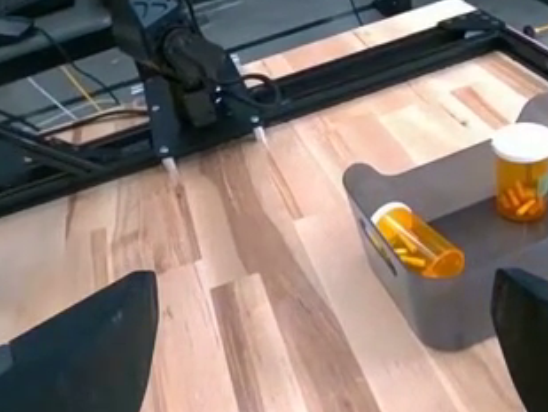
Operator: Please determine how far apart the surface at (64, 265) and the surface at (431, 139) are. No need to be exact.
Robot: 39 cm
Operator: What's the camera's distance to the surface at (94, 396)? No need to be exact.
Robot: 8 cm
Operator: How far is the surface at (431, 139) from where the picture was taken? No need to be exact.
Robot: 59 cm
